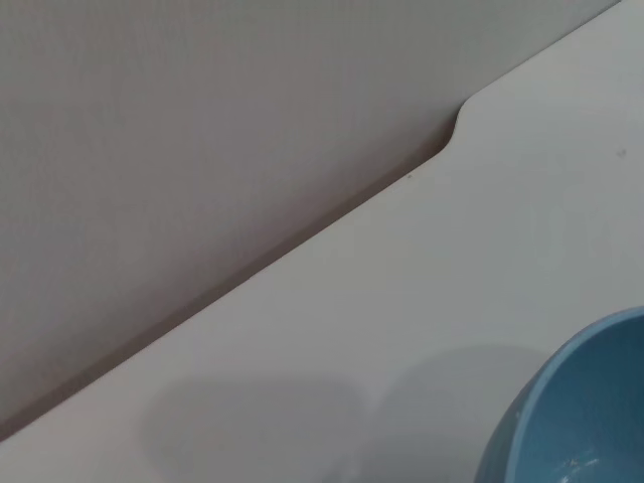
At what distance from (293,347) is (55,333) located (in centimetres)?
11.6

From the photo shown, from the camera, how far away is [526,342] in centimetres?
31.7

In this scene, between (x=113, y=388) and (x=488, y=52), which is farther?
(x=488, y=52)

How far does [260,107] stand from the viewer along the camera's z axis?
0.954 feet

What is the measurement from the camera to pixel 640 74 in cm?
43.9

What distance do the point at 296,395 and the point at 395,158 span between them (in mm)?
180

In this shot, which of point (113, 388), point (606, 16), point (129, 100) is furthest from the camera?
point (606, 16)

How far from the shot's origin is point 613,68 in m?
0.44

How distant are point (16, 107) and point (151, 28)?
0.06 metres

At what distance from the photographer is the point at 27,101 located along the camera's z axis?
21.3 centimetres

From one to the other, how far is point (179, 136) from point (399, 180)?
0.527 feet

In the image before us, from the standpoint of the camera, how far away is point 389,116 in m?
0.37

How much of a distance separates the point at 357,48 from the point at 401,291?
0.427ft

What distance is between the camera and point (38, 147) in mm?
228

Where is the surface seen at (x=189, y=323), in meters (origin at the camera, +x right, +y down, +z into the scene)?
(-0.067, 0.042, 0.327)

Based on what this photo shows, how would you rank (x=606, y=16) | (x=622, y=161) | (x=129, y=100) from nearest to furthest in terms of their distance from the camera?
(x=129, y=100)
(x=622, y=161)
(x=606, y=16)

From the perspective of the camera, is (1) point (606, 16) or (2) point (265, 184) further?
(1) point (606, 16)

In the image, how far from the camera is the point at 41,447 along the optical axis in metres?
0.29

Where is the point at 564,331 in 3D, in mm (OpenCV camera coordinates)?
(129, 45, 320)

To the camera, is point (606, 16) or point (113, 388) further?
point (606, 16)

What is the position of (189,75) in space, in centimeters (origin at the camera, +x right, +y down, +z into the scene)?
(-5.1, -6.9, 25.2)

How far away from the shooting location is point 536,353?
12.32 inches

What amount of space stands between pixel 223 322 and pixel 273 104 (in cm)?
11.7
